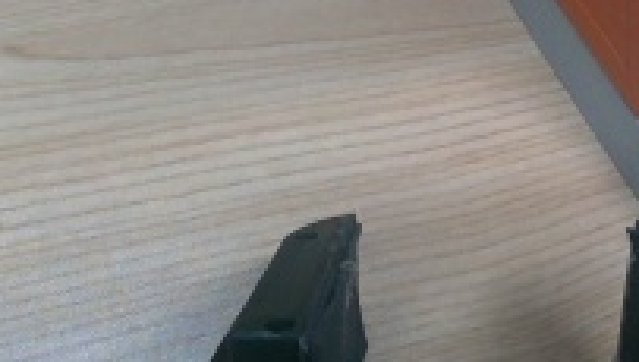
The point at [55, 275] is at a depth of 115 millimetres.
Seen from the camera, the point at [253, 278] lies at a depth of 115 millimetres.
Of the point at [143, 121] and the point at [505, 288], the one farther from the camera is the point at [143, 121].
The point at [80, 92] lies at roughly 138 millimetres from the camera.
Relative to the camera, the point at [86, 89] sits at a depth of 138 millimetres.
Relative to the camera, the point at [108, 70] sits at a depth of 141 millimetres.
